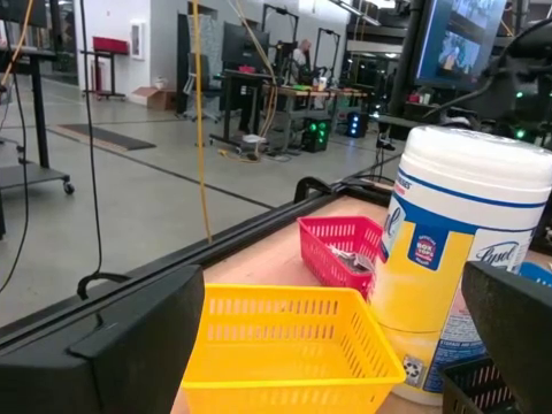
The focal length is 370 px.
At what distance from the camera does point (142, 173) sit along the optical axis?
9.306 feet

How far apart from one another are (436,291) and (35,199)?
8.282 ft

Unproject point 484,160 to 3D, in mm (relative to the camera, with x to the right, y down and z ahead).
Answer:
(141, -31, 243)

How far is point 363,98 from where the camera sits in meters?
4.352

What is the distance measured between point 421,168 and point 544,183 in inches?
3.27

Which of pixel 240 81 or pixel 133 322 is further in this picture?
pixel 240 81

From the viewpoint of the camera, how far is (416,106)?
28.95 inches

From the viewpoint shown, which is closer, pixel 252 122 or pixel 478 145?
pixel 478 145

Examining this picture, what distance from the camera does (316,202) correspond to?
70.0 cm

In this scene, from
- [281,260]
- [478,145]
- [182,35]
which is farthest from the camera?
[182,35]

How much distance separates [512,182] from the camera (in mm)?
241

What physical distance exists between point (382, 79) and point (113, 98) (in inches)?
138.09

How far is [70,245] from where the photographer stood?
71.81 inches

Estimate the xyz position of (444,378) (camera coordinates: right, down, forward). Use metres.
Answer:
(0.123, 0.126, 0.262)

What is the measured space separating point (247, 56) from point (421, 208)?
392.7 cm

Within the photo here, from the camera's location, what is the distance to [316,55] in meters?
4.484

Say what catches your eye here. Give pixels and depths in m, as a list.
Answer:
- yellow tray (282,334): 0.334 m

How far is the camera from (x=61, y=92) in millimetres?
4839
